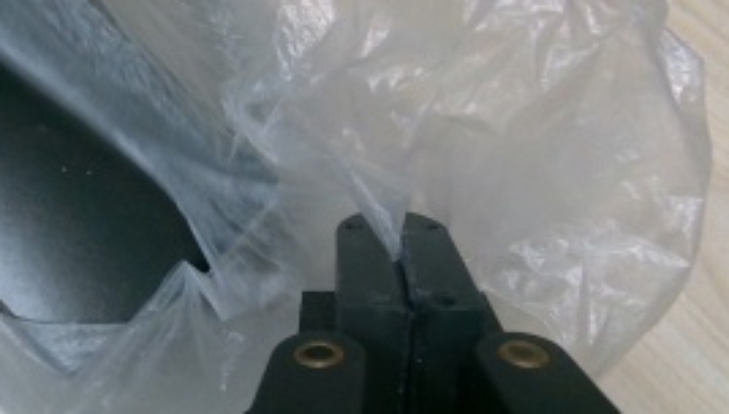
<question>What depth does the camera see pixel x=319, y=251 at in centimeters?</question>
<answer>14.3 centimetres or so.</answer>
<question>From the camera, how far is pixel x=344, y=14 in centimeters?</question>
<answer>15.9 centimetres from the camera.</answer>
<question>Which is closer to the camera if you compare pixel x=393, y=344 and the bag seen at x=520, y=102?</question>
<answer>Pixel x=393, y=344 sits closer.</answer>
